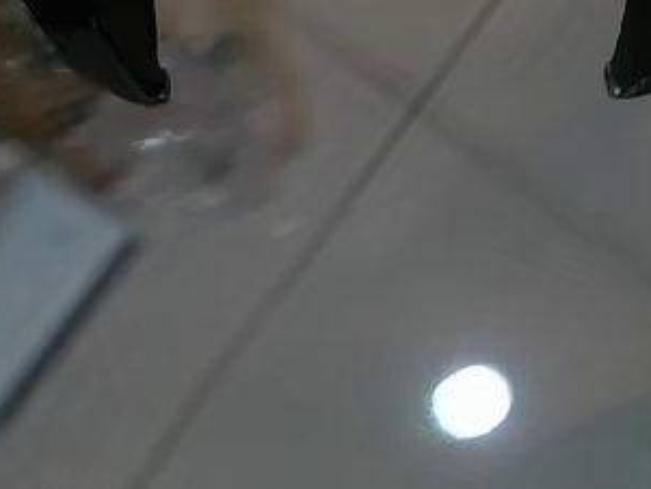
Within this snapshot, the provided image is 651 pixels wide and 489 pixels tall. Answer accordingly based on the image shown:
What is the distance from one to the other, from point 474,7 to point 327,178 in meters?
0.18

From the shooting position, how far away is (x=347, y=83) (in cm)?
68.7

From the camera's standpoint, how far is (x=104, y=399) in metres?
0.79

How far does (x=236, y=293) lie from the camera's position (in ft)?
2.41

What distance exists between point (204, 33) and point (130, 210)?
17.1 cm

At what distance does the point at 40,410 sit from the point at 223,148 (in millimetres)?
318

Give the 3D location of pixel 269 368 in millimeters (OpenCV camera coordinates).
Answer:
(-48, 105, 733)

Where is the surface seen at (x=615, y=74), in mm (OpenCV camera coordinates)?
(39, -23, 113)

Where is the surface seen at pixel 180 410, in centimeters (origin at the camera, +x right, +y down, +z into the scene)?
(-12.8, 14.6, 76.8)

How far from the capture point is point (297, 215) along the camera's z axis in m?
0.71

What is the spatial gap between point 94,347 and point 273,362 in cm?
17.9

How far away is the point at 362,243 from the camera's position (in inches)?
27.29

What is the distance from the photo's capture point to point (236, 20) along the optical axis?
69.7cm

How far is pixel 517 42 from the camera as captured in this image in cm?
64.7

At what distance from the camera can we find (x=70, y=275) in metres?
0.77

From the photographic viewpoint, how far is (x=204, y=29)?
69.4 cm
